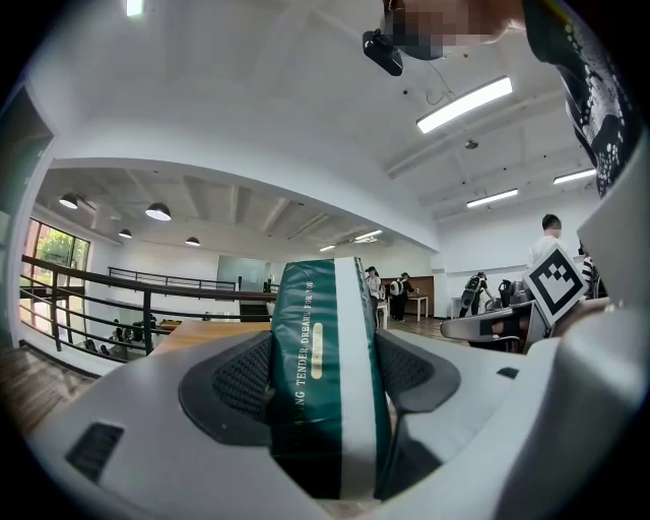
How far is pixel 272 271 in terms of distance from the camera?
670.0 cm

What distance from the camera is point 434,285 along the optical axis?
4321 mm

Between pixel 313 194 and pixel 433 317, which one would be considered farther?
pixel 433 317

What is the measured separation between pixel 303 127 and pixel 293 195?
1.24m

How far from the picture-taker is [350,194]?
2.21 meters

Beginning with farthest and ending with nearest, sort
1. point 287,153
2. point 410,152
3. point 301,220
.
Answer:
point 301,220 → point 410,152 → point 287,153

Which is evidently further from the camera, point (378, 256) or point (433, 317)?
point (378, 256)

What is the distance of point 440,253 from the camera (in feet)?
13.74

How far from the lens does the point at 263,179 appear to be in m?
1.48

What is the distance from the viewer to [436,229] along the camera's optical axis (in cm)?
421.8

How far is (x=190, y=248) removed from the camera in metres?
4.90

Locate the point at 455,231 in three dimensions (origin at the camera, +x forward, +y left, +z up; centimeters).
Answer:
(383.8, -406.0, 83.5)

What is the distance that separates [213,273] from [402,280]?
7.06 metres

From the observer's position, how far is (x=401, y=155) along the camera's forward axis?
2.62 metres

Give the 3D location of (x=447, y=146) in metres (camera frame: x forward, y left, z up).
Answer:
(1.919, -2.199, 1.982)

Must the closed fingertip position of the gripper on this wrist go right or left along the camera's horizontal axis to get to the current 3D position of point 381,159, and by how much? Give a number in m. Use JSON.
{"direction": "right", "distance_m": 1.216}

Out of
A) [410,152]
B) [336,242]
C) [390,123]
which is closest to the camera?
[390,123]

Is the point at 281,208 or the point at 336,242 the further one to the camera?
the point at 336,242

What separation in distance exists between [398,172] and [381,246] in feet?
11.73

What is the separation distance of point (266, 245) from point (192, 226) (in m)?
3.19

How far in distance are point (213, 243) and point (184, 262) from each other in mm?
1402

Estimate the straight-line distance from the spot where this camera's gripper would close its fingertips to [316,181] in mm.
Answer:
2067

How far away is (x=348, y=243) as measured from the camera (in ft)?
19.61

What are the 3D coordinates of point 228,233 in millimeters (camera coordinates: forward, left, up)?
(5741, 3955, 1041)

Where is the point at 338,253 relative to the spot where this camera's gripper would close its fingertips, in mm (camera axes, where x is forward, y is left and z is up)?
(7343, -737, 286)

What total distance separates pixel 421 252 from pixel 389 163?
3.34 m

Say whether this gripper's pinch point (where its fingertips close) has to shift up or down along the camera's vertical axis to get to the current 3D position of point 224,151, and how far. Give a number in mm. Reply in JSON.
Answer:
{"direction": "up", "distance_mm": 1188}
